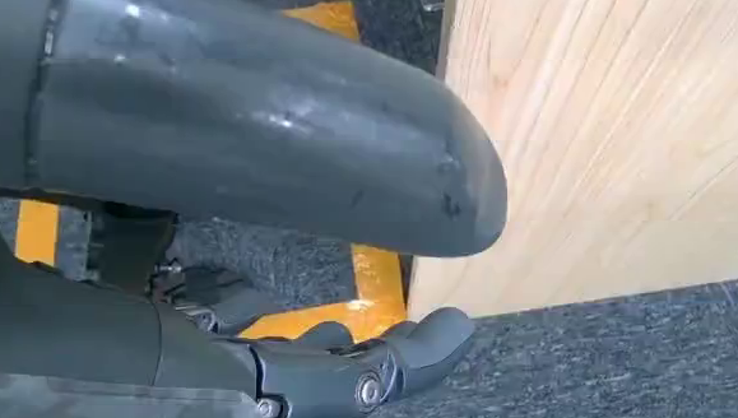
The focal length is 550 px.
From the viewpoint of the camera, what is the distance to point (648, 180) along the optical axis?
0.408 meters

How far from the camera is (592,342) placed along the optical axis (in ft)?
2.264

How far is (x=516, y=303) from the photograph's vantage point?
0.674 metres

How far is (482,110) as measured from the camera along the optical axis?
0.960ft

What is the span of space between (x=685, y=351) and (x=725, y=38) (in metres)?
0.523

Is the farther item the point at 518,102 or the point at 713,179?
the point at 713,179

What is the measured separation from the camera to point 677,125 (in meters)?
0.343

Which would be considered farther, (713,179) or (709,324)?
(709,324)

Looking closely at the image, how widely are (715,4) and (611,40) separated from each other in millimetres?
44

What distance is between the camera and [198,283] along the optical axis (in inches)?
27.68

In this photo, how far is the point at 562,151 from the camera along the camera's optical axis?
0.348m

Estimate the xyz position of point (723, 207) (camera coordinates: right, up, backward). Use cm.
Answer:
(29.6, 0.2, -48.3)

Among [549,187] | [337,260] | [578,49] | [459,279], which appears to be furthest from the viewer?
[337,260]

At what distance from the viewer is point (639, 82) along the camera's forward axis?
0.293 m

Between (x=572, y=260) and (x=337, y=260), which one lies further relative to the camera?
(x=337, y=260)

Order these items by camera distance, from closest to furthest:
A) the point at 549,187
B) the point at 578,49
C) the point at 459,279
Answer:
the point at 578,49, the point at 549,187, the point at 459,279

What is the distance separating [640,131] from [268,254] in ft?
1.702

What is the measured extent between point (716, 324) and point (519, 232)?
1.307 feet

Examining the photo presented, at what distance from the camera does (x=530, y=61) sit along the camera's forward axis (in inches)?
10.36

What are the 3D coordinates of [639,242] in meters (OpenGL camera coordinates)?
(0.250, -0.031, -0.533)

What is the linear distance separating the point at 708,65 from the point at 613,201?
15.9 cm

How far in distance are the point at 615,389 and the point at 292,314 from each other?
0.394 meters

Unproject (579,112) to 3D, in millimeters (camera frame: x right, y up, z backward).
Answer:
(115, 53, -311)
